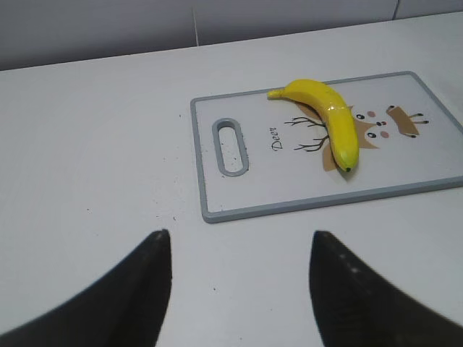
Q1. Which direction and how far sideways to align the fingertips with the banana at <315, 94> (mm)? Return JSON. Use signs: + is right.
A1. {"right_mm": 112}

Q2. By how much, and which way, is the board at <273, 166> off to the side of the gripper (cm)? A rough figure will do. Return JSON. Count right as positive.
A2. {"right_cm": 5}

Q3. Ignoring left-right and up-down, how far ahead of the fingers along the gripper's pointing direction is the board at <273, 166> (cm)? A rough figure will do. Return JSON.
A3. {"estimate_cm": 33}

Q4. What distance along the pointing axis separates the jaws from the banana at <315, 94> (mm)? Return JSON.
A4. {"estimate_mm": 409}

